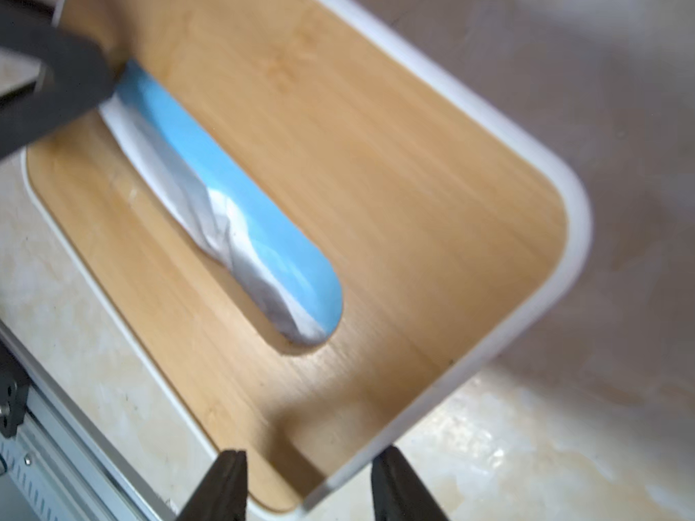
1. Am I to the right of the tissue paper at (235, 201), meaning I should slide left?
Yes.
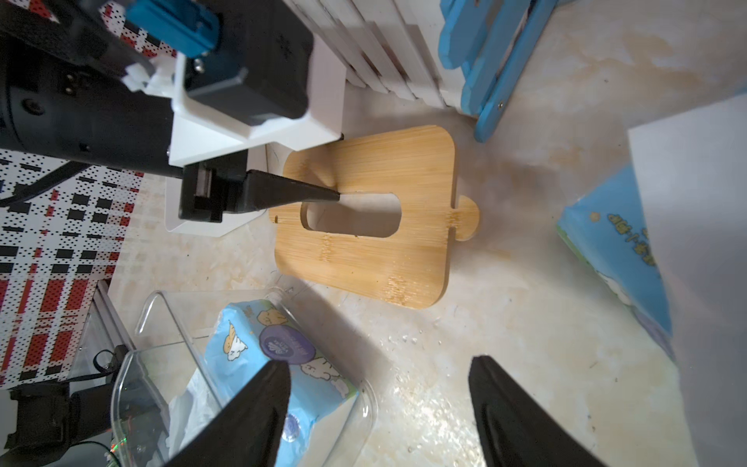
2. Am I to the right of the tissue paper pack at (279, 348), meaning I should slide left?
Yes.
